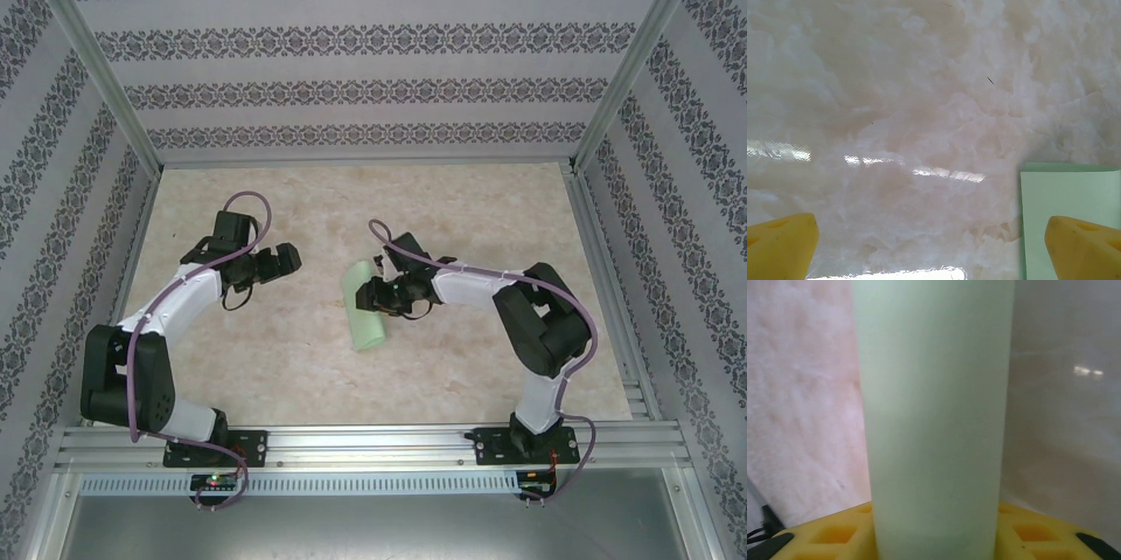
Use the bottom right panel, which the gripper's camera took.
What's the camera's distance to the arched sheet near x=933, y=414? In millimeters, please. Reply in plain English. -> From the viewpoint of this photo, the arched sheet near x=933, y=414 is 52 mm away.
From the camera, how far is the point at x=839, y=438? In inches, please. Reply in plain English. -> The camera is separated from the point at x=839, y=438 by 7.4 in.
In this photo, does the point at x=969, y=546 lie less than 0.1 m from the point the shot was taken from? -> Yep.
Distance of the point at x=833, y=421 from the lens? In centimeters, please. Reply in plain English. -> The point at x=833, y=421 is at a depth of 18.9 cm.
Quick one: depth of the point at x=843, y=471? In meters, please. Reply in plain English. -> Measured from the camera, the point at x=843, y=471 is 0.196 m away.
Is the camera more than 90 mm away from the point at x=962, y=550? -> Nope.
